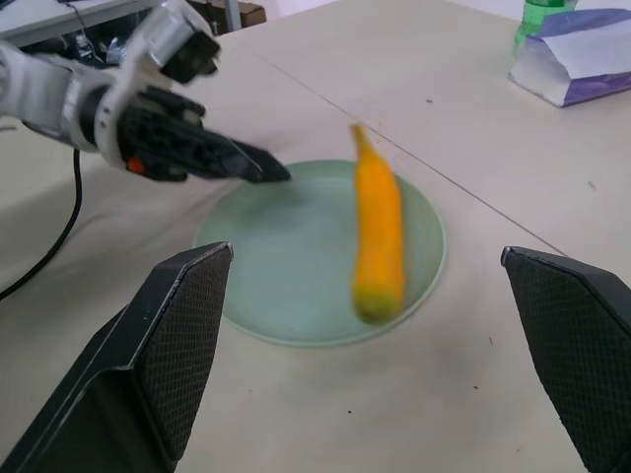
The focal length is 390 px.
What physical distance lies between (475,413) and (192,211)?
278 mm

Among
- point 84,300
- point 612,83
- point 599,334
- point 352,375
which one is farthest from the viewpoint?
point 612,83

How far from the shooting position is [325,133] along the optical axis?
1.475 feet

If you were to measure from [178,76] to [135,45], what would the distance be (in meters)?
0.035

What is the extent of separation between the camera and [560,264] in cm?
8.0

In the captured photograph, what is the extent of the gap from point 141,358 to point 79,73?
29.9 centimetres

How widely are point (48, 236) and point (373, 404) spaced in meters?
0.322

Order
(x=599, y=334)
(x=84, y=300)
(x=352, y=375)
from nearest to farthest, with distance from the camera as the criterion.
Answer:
(x=599, y=334) → (x=352, y=375) → (x=84, y=300)

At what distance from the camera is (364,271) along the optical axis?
258 mm

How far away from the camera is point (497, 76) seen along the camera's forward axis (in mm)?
522

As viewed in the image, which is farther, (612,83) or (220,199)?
(612,83)

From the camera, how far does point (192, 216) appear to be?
0.357m

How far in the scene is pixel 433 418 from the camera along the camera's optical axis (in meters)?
0.219

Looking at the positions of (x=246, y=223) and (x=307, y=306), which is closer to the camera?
(x=307, y=306)

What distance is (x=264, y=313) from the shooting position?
0.896ft

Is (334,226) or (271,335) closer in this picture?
(271,335)

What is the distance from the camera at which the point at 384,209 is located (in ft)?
0.968

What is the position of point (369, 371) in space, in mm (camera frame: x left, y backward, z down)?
(-37, -241, 86)

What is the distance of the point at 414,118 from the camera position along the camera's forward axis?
46.0 centimetres

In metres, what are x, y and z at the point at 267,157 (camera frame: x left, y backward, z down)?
(0.033, -0.300, -0.060)

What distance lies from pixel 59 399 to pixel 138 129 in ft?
0.831

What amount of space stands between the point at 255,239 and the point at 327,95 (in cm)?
28.3

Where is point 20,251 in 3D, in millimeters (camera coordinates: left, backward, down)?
(261, -344, 15)
